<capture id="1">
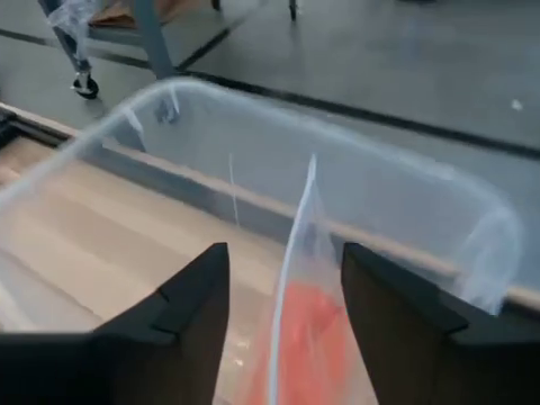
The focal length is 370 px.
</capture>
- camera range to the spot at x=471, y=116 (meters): 1.44
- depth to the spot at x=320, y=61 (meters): 1.82
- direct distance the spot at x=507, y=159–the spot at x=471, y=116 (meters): 0.24
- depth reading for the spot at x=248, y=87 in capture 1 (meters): 1.75
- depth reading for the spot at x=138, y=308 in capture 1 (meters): 0.07
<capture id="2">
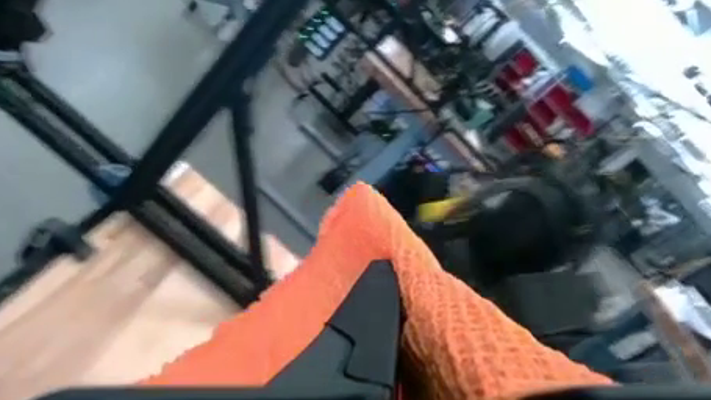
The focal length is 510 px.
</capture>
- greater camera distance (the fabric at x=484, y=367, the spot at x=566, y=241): spot at x=566, y=241
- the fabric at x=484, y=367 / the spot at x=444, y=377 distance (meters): 0.01
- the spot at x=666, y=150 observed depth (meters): 4.68
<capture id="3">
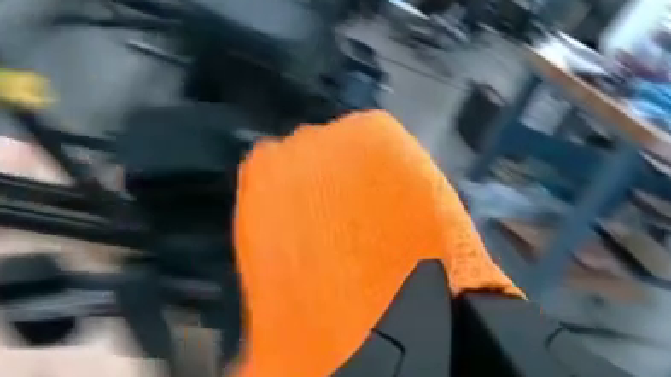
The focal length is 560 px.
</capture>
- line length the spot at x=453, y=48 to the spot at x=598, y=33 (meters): 1.56
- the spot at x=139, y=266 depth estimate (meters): 0.25
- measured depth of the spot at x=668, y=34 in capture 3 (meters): 3.88
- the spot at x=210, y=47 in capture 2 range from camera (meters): 2.96
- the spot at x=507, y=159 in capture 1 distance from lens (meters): 1.29
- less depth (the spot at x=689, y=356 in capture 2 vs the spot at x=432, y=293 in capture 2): spot at x=432, y=293 in capture 2
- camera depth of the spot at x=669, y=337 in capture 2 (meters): 1.70
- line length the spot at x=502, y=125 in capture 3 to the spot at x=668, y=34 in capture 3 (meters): 2.69
